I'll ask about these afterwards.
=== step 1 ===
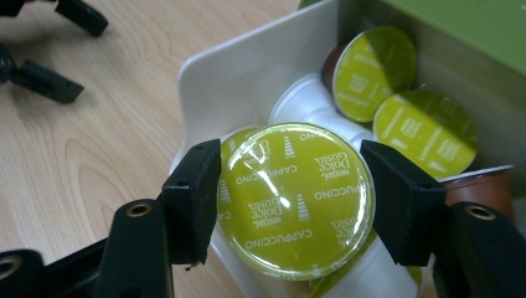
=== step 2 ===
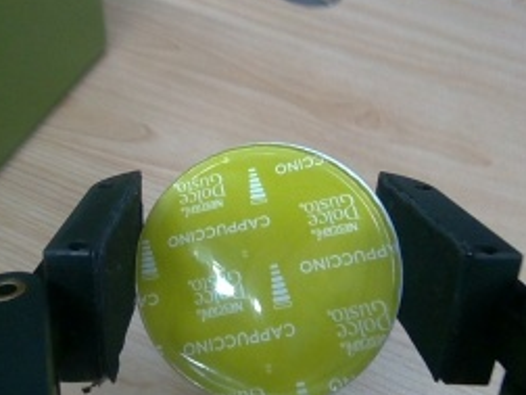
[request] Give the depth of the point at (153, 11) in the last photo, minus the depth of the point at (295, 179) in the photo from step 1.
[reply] 17.6 centimeters.
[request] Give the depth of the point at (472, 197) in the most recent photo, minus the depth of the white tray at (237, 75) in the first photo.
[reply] 8.1 centimeters.
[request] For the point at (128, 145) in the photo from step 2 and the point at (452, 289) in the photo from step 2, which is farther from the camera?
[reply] The point at (128, 145) in the photo from step 2.
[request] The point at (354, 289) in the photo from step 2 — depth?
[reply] 7.6 centimeters.
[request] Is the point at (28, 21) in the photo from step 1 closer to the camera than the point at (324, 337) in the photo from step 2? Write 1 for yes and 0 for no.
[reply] 0
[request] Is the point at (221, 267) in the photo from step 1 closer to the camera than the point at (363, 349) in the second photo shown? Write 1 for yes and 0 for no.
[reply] 0
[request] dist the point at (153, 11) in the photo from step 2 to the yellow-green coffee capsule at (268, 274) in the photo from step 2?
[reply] 22.4 centimeters.
